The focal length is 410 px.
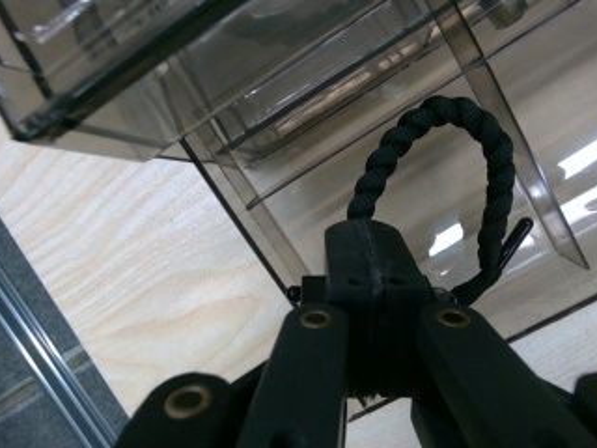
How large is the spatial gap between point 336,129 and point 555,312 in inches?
4.31

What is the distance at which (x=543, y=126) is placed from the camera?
14.4cm

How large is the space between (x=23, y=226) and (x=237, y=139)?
0.106 m

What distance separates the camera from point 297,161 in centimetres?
16.2

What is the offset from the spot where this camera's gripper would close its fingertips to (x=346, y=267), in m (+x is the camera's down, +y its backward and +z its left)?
(0.002, 0.027, 0.007)

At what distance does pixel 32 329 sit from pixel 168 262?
3.221 ft

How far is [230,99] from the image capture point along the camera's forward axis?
0.085 m

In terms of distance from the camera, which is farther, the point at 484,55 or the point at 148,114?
the point at 484,55

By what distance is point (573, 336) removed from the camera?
14.7 cm

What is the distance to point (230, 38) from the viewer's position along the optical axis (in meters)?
0.063

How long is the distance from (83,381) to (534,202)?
1.046 metres

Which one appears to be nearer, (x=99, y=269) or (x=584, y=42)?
(x=584, y=42)

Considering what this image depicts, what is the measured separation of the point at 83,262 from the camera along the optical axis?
0.183 metres

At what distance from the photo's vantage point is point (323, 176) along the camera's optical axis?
160 millimetres

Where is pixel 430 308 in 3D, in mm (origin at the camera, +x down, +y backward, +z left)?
(16, -76, -25)

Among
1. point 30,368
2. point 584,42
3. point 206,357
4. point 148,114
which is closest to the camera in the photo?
point 148,114

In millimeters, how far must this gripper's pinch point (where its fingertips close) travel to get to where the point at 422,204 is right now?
54

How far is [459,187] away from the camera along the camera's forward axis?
0.151 metres

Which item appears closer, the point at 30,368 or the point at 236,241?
the point at 236,241

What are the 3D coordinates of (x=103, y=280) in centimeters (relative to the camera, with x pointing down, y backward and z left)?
(2.5, -18.2, 8.4)

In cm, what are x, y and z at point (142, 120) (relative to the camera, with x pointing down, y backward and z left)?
(-1.8, -7.1, 2.7)

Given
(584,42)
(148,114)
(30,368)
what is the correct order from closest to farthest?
(148,114), (584,42), (30,368)

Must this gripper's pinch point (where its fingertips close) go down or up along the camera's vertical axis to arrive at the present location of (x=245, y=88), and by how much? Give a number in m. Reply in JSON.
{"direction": "up", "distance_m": 0.035}

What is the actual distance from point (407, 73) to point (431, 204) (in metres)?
0.051

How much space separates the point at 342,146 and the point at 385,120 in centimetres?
1.9

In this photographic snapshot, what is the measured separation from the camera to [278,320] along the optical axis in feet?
0.552

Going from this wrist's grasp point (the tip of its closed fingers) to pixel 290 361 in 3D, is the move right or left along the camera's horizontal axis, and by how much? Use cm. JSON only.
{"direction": "left", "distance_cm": 1.9}
